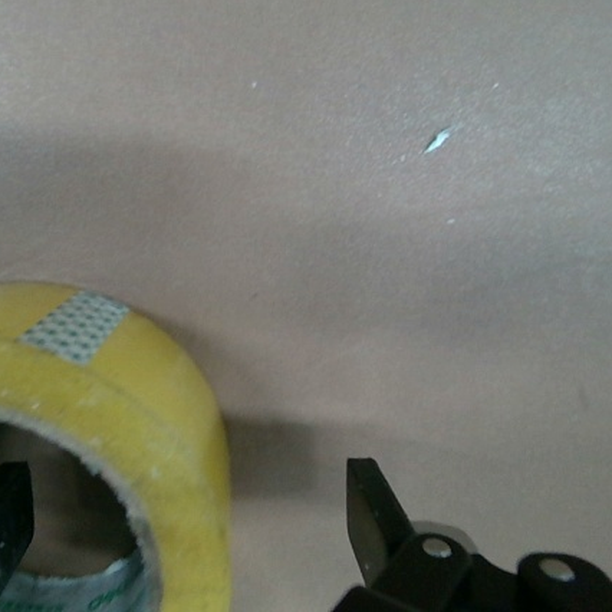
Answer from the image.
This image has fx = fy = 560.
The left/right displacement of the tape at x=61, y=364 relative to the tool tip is 23 mm to the left.
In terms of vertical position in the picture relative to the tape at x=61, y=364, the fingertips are further down.
